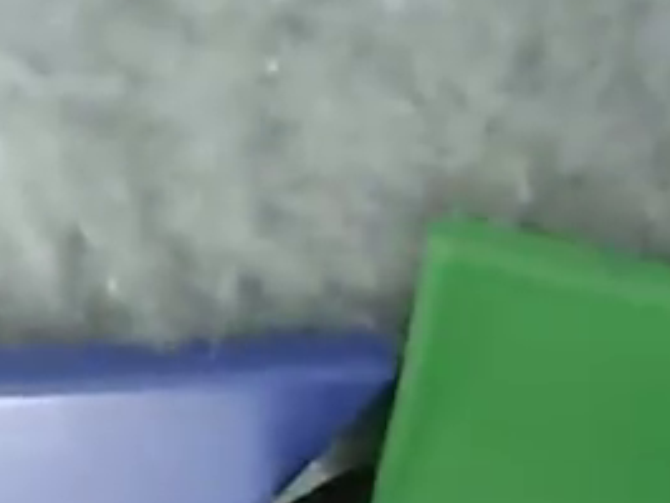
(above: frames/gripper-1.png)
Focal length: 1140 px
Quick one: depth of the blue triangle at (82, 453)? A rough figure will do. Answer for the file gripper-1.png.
11 centimetres
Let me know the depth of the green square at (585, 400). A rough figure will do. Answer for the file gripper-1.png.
10 centimetres
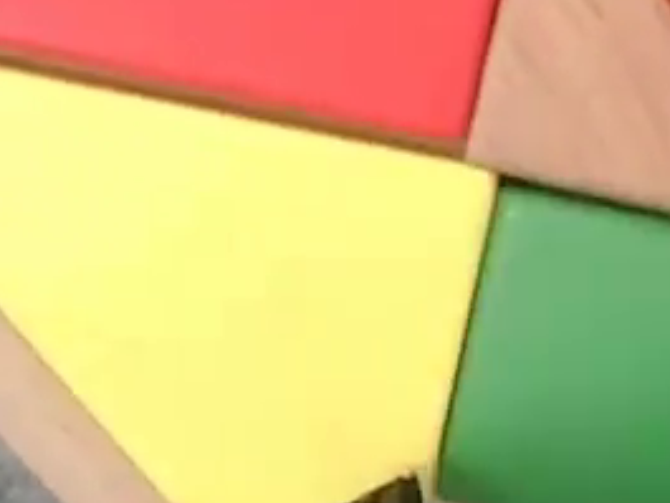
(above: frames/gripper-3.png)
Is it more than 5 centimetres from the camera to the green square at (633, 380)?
yes
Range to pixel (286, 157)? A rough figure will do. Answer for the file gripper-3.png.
12 centimetres
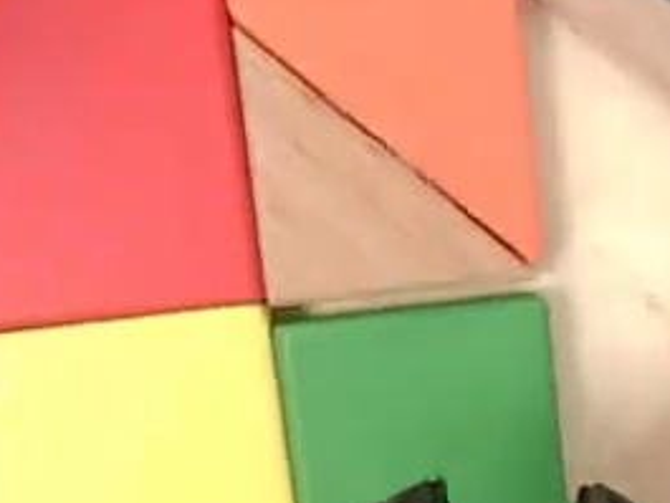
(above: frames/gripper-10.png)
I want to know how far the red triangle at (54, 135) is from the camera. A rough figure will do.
15 centimetres
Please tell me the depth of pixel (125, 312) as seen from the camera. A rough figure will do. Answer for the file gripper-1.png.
12 centimetres
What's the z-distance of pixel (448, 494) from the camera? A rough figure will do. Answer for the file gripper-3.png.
12 centimetres
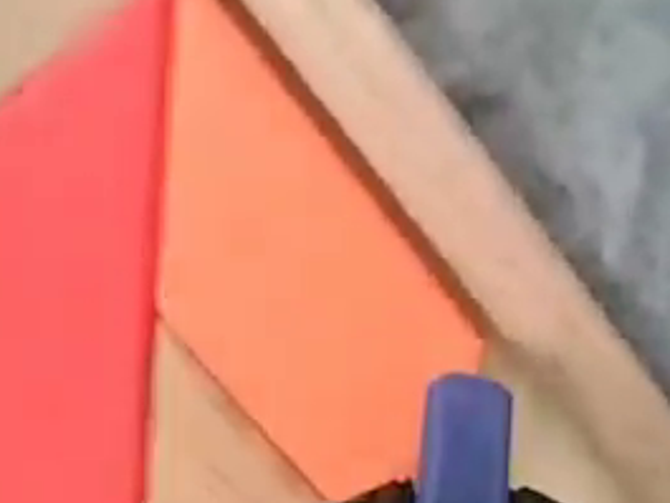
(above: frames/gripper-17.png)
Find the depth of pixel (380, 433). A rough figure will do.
13 centimetres
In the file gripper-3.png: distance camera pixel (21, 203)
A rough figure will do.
12 centimetres
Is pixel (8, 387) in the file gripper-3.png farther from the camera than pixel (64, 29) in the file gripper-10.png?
no
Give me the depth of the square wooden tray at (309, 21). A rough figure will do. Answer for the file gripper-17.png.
12 centimetres
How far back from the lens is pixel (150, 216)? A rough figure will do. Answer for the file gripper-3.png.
12 centimetres
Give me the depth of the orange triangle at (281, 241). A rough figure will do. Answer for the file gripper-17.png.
13 centimetres
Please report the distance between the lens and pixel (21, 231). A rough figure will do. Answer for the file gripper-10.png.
15 centimetres
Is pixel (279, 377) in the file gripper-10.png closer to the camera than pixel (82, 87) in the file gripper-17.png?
no
